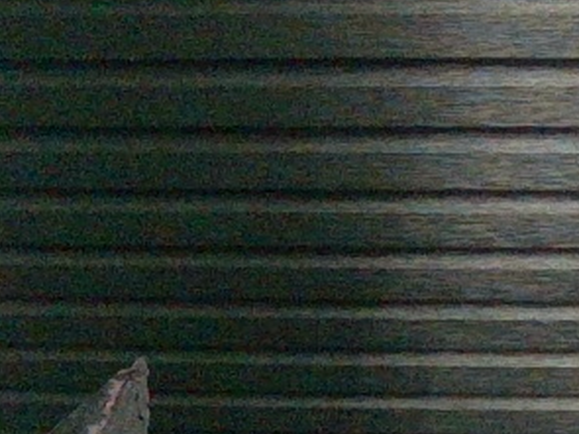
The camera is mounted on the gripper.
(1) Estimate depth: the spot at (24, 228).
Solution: 29.4 cm
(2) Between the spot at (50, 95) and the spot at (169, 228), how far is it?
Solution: 6.0 cm
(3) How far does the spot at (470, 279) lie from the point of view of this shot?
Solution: 28.5 cm
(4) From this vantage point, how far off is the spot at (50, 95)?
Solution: 26.6 cm
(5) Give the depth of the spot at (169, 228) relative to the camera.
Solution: 28.6 cm
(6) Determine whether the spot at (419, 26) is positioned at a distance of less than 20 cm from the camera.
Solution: No
